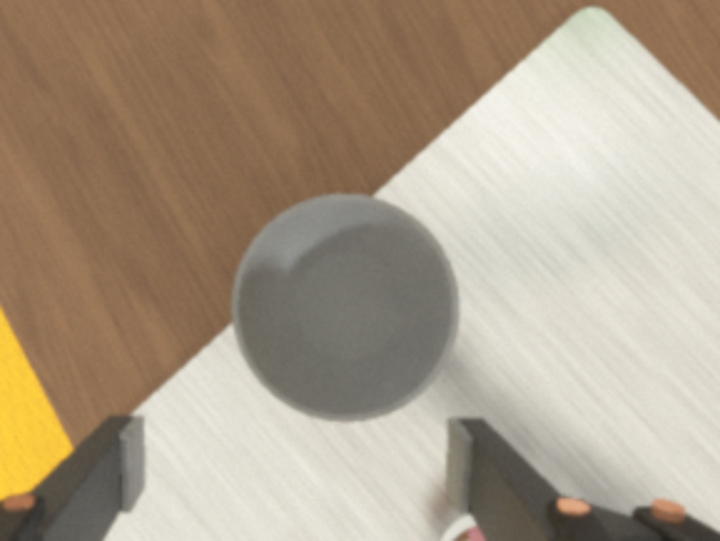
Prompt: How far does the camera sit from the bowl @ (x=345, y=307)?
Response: 301 millimeters.

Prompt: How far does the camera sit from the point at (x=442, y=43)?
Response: 310 millimeters.

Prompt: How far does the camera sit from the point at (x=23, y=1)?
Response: 320 millimeters.

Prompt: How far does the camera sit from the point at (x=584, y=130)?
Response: 303 millimeters.

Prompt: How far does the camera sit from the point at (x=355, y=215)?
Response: 283 millimeters.

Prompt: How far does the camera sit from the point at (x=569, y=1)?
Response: 308 millimeters.

